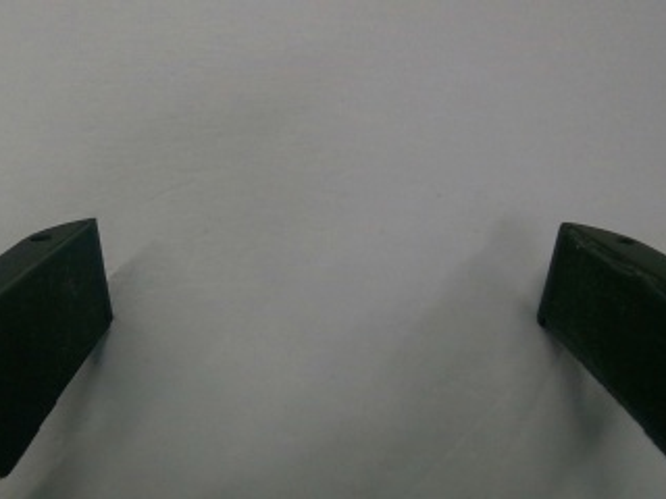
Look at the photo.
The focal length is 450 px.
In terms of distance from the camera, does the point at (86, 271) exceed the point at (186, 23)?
Nope.
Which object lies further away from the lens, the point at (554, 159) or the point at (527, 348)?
The point at (554, 159).
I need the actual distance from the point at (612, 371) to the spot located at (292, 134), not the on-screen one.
0.085 m.
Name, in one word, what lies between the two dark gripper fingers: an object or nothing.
Nothing
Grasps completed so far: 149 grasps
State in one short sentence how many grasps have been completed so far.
So far, 149 grasps have been completed.
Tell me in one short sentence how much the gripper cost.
The photo doesn't show what the gripper cost.
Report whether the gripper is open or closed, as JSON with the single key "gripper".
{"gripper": "open"}
